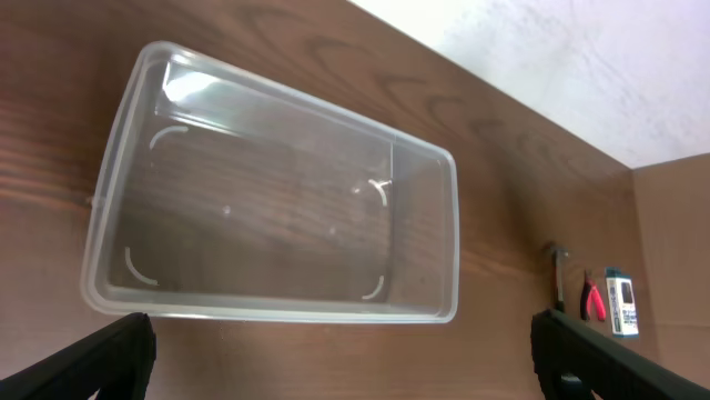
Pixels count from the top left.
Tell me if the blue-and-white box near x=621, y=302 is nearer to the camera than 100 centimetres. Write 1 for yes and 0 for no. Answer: 1
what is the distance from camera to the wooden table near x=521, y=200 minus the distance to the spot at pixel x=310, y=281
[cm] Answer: Roughly 26.9 centimetres farther from the camera.
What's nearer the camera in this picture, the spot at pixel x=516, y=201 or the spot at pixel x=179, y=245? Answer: The spot at pixel x=179, y=245 is nearer the lens.
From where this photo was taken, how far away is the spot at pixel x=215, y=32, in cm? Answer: The depth is 38.3 centimetres.
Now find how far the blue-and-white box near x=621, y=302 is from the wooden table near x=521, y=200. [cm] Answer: Around 36.9 centimetres.
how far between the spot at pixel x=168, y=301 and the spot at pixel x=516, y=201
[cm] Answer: approx 57.0 centimetres
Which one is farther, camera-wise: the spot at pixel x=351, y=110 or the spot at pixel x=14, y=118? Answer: Farther: the spot at pixel x=351, y=110
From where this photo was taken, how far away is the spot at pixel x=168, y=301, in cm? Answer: Around 31.0 centimetres.
